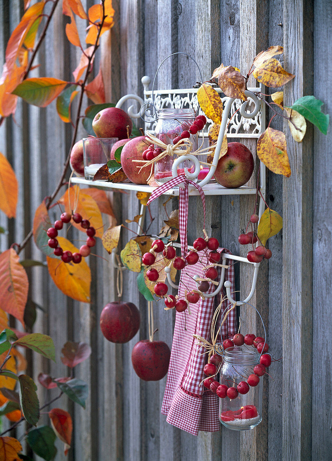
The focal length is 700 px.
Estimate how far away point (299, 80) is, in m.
1.07
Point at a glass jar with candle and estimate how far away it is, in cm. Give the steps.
Pixel: (244, 402)
Edge pixels: (240, 346), (241, 430)
Span in pixels = sqrt((241 - 240)**2 + (430 - 346)**2) = 84 px
Real span ~ 13.6 cm
Depth = focal length * real span / span in pixels = 700 * 13.6 / 84 = 113.3 cm
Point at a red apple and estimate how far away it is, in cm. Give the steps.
Pixel: (135, 155)
Edge pixels: (134, 138), (136, 183)
Span in pixels = sqrt((136 - 134)**2 + (183 - 138)**2) = 45 px
Real span ~ 7.7 cm
Depth = focal length * real span / span in pixels = 700 * 7.7 / 45 = 119.8 cm
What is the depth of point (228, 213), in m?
1.25
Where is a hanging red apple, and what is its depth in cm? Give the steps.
Pixel: (120, 322)
Edge pixels: (108, 340), (131, 302)
Span in pixels = sqrt((131 - 108)**2 + (340 - 302)**2) = 44 px
Real span ~ 8.8 cm
Depth = focal length * real span / span in pixels = 700 * 8.8 / 44 = 140.0 cm
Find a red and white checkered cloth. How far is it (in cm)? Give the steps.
Pixel: (190, 360)
Edge pixels: (186, 430), (204, 252)
Span in pixels = sqrt((204 - 186)**2 + (430 - 252)**2) = 179 px
Real span ~ 31.9 cm
Depth = focal length * real span / span in pixels = 700 * 31.9 / 179 = 124.7 cm
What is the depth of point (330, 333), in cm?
107.5
